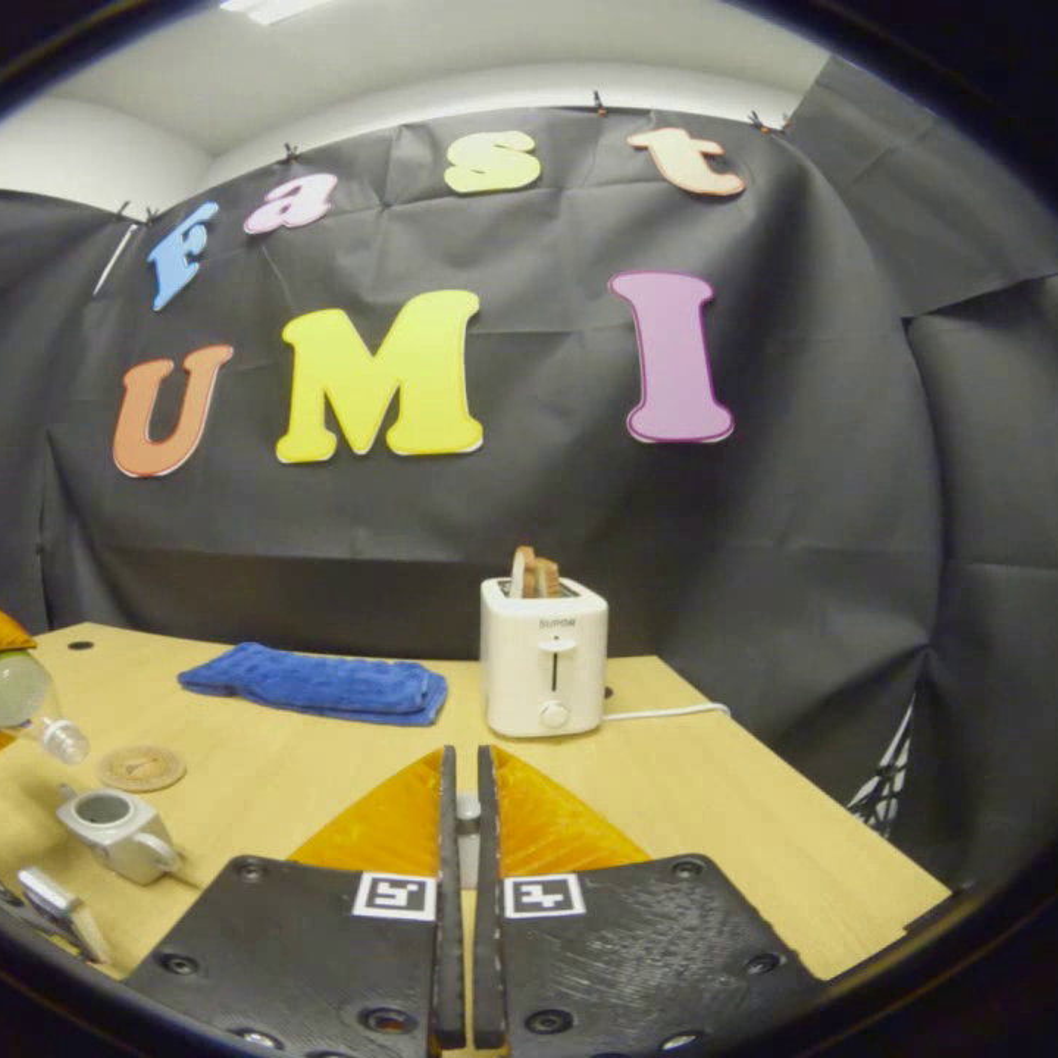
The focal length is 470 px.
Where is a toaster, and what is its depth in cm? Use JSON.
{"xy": [542, 634], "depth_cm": 43.8}
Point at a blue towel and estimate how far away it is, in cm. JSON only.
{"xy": [379, 692], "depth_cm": 54.3}
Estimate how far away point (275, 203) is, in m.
0.766
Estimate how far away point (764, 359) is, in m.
0.535
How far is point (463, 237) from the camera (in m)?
0.680
